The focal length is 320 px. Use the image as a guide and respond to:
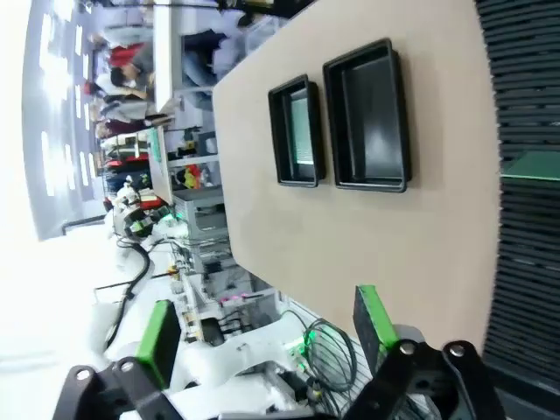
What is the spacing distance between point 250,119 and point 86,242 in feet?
11.618

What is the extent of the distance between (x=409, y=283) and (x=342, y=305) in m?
0.181

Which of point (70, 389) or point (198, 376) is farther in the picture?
point (198, 376)

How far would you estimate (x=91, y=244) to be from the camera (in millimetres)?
3422

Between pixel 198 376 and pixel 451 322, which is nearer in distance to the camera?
pixel 451 322

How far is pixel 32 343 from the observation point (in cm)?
299.5

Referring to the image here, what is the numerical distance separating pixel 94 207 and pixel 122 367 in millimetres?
6387

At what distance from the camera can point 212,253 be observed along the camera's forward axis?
270.5 cm

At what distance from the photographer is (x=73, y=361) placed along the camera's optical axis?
3250mm

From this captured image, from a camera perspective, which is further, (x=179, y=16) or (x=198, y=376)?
(x=179, y=16)

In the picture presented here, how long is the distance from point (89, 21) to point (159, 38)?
4.630 metres

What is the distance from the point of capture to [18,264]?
2914 millimetres

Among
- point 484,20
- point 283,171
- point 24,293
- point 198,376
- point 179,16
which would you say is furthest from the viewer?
point 24,293

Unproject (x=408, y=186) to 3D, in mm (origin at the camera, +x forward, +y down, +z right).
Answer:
(386, -38, 164)

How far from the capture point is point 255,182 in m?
0.800

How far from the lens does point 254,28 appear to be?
82.03 inches

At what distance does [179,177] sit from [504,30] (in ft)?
15.203

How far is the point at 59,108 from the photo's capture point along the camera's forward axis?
13.536 feet

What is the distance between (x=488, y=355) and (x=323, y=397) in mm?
844

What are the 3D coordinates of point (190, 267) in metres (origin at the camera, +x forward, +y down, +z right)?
(2.667, 0.446, -0.787)

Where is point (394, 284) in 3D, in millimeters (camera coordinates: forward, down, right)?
(435, 100, 165)

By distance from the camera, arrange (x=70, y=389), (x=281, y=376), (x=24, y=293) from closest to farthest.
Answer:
(x=70, y=389), (x=281, y=376), (x=24, y=293)

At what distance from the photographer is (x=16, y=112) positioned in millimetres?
2670
